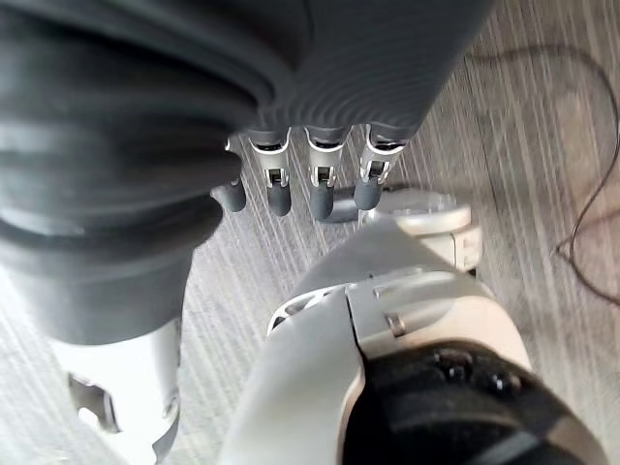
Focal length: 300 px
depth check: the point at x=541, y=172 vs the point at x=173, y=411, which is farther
the point at x=541, y=172
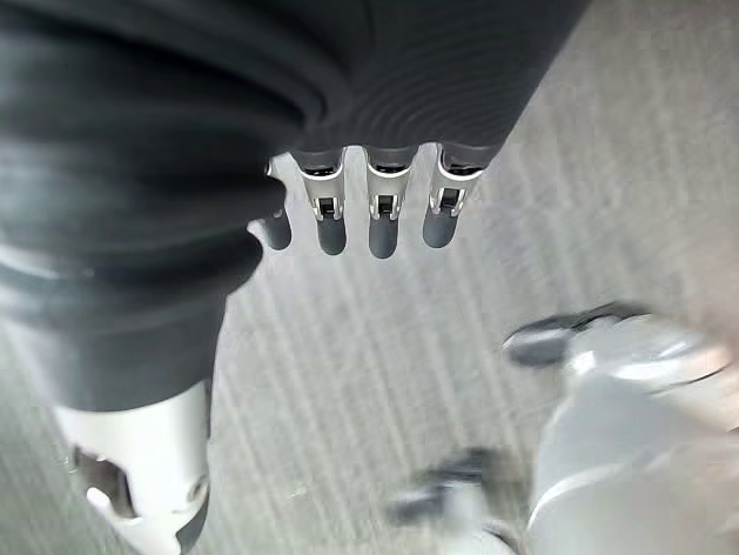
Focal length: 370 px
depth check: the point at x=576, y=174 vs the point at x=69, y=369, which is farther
the point at x=576, y=174
